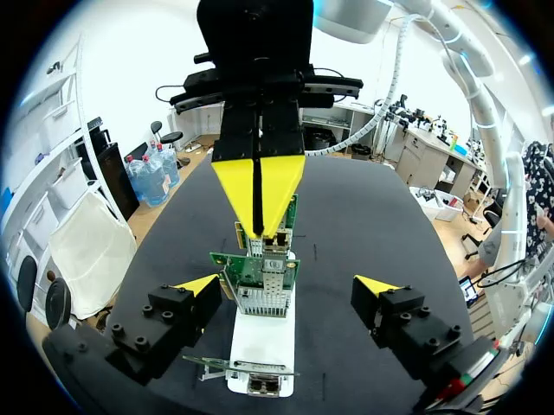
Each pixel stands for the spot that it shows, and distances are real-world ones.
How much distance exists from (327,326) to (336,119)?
2837 mm

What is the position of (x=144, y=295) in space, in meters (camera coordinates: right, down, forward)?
(-0.233, 0.138, 0.209)

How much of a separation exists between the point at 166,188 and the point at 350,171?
5.613ft

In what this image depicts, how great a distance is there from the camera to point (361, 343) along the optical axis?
0.617ft

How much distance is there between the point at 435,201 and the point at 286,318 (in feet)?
6.798

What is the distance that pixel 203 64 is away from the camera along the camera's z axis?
2.074 m

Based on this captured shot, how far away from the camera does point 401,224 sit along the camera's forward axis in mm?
374

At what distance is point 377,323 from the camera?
2.74 inches

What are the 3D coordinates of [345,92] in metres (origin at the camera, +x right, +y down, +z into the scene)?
(0.042, -0.084, 0.103)

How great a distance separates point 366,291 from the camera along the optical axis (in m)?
0.088

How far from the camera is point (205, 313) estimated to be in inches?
3.10

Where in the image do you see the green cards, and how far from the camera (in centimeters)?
(264, 275), 13.4 centimeters

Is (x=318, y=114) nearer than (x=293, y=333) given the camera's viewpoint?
No

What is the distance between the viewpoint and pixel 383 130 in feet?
7.023

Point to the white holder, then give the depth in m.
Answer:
[260, 346], 0.181 m

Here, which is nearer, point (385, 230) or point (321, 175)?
point (385, 230)

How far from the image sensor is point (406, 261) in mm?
294

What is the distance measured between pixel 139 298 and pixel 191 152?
2.665 metres

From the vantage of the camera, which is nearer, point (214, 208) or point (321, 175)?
point (214, 208)
